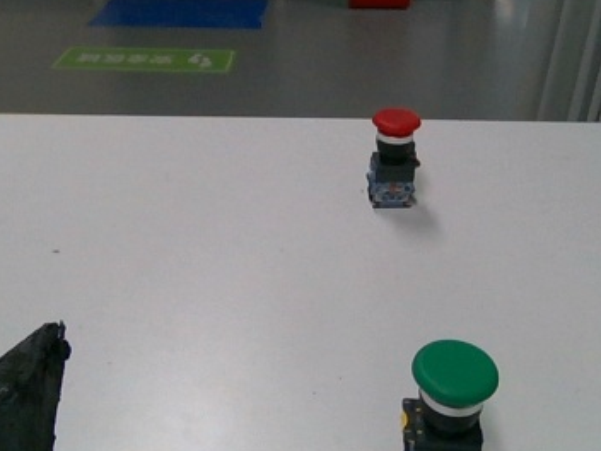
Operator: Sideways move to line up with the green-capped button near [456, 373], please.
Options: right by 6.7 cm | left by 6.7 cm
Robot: right by 6.7 cm
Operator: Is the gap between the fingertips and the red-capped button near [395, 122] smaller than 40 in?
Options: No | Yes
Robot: Yes
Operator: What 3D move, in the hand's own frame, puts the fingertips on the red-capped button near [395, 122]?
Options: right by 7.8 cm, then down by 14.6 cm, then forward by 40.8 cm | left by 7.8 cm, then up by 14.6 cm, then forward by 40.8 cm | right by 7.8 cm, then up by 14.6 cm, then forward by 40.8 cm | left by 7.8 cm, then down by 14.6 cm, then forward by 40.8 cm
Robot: right by 7.8 cm, then down by 14.6 cm, then forward by 40.8 cm
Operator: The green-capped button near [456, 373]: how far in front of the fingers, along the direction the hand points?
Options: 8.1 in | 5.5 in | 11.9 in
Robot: 5.5 in
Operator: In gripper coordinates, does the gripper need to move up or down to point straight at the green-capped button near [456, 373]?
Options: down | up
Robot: down
